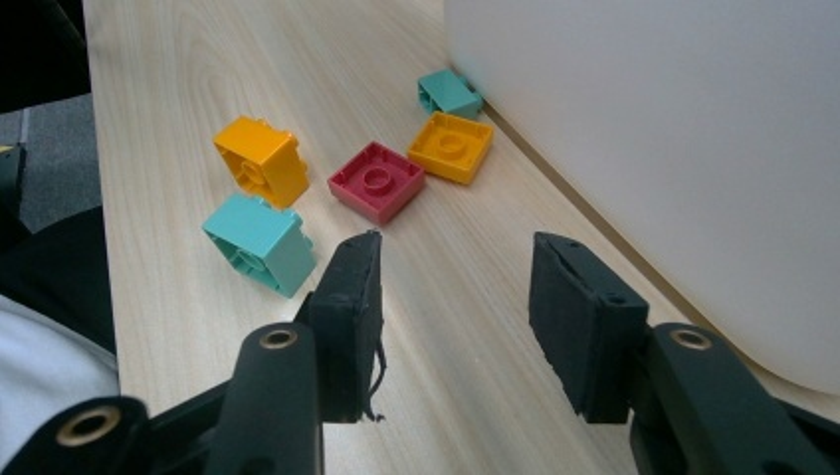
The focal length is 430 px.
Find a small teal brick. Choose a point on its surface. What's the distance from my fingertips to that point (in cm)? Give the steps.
Where the fingertips would meet: pixel (453, 262), depth ≈ 11.2 cm
Small teal brick: pixel (260, 242), depth ≈ 15.4 cm
Ahead = object depth - fingertip depth = 15.4 - 11.2 = 4.2 cm
Right of the fingertips ≈ -6.5 cm
Down from the fingertips ≈ -0.5 cm
Distance = √(ahead² + right² + down²) = √(4.2² + (-6.5)² + (-0.5)²) = 7.8 cm
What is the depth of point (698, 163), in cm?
12.4
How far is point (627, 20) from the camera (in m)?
0.12
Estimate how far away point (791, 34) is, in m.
0.09
